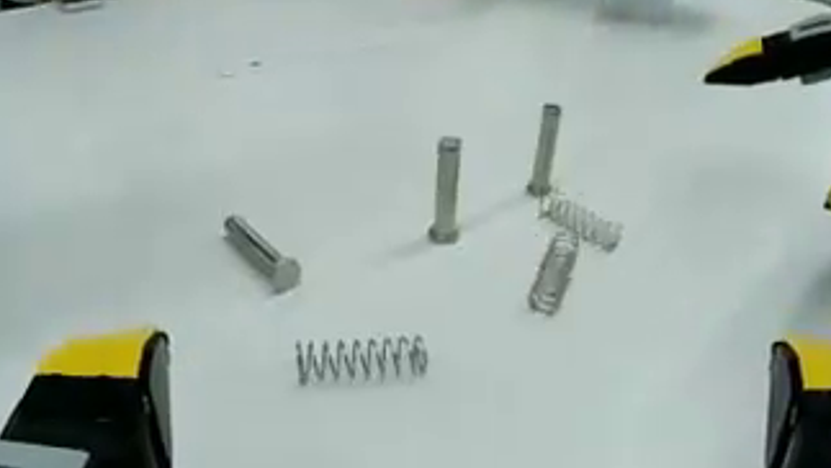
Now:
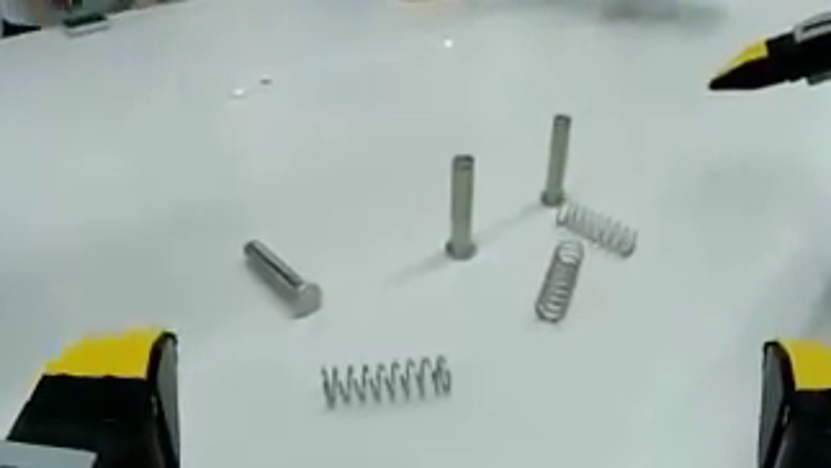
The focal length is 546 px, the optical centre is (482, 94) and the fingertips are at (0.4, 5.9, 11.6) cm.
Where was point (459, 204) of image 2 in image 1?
[444, 188]
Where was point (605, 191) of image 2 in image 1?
[591, 186]
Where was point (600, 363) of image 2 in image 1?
[587, 356]
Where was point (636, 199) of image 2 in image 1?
[623, 194]
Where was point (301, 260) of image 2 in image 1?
[280, 236]
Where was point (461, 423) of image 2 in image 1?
[443, 406]
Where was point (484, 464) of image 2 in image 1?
[461, 447]
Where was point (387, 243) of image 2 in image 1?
[370, 224]
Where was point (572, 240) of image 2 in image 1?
[560, 232]
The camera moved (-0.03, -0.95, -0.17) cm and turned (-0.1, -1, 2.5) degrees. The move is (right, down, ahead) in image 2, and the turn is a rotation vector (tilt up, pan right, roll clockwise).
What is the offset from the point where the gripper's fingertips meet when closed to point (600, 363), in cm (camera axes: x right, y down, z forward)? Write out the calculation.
Same point in image 1: (587, 356)
Lens distortion: too large to triangulate
Depth: about 21.5 cm
Right of the camera: about 5.2 cm
Down from the camera: about 11.8 cm
From the fingertips = (right, down, depth) - fingertips = (5.2, 11.8, 21.5) - (0.4, 5.9, 11.6) = (4.8, 5.9, 9.9) cm
Between the fingers? no
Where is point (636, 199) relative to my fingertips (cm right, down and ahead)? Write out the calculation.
Same point in image 1: (623, 194)
Lens distortion: too large to triangulate
Depth: about 35.2 cm
Right of the camera: about 10.4 cm
Down from the camera: about 7.0 cm
From the fingertips = (right, down, depth) - fingertips = (10.4, 7.0, 35.2) - (0.4, 5.9, 11.6) = (10.0, 1.1, 23.6) cm
Between the fingers? no
